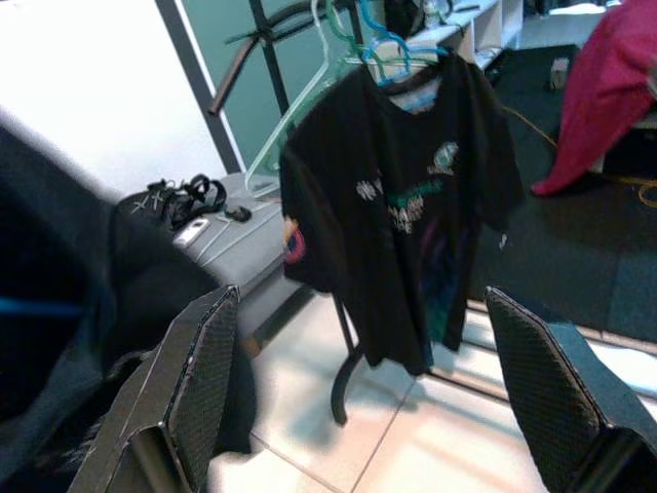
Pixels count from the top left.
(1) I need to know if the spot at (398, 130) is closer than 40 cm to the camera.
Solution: No
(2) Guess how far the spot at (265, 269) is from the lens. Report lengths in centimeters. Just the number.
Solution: 101.8
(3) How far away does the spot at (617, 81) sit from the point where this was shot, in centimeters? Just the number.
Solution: 117.2
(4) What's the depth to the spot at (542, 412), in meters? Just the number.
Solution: 0.083
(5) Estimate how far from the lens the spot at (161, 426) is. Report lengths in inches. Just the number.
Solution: 2.7
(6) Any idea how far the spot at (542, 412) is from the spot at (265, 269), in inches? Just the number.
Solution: 37.6
